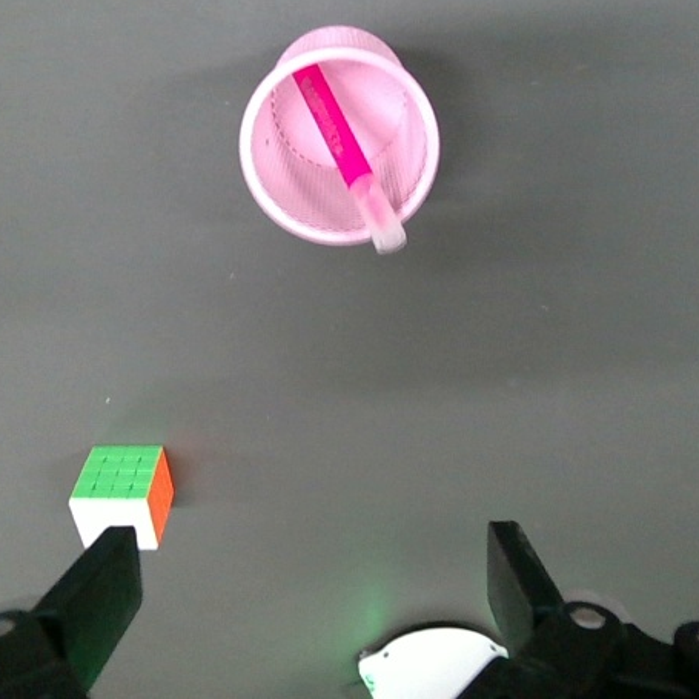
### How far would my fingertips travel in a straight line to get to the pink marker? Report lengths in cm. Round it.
17 centimetres.

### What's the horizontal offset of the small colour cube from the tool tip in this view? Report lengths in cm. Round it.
Left 17 centimetres.

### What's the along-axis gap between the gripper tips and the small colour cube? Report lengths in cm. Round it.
30 centimetres.

